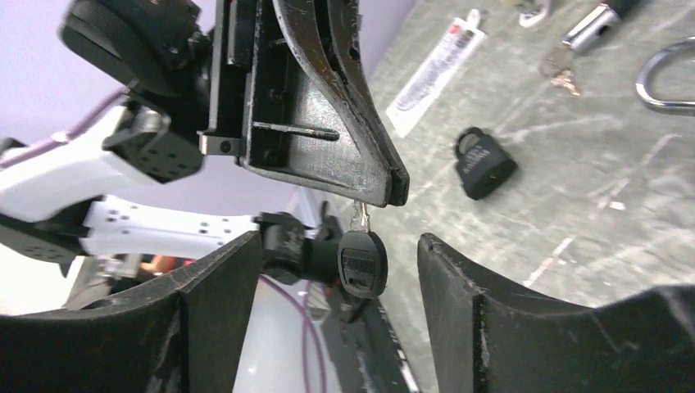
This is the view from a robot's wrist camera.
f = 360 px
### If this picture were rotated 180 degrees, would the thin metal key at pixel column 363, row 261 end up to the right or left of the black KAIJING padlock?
right

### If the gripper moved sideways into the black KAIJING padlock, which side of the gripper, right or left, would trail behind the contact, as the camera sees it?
left

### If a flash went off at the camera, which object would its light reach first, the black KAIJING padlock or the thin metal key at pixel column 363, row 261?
the thin metal key

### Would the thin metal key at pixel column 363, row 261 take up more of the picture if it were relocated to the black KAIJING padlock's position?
no

